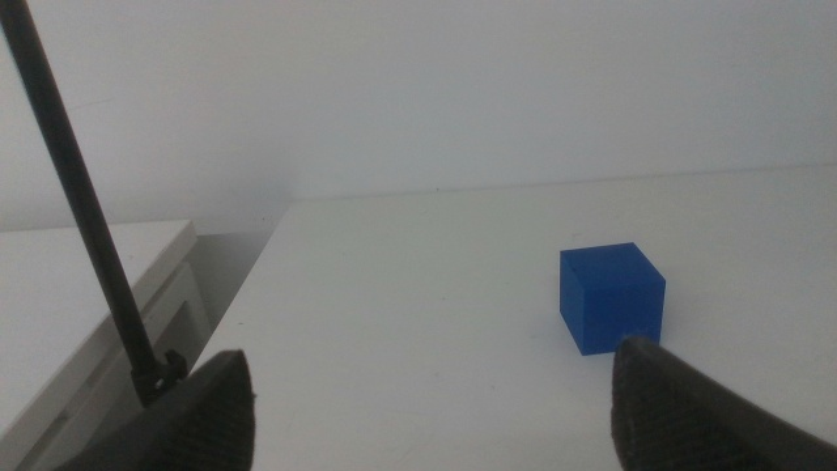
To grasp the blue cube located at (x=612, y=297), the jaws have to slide right.
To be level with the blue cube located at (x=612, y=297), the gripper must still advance 0.23 meters.
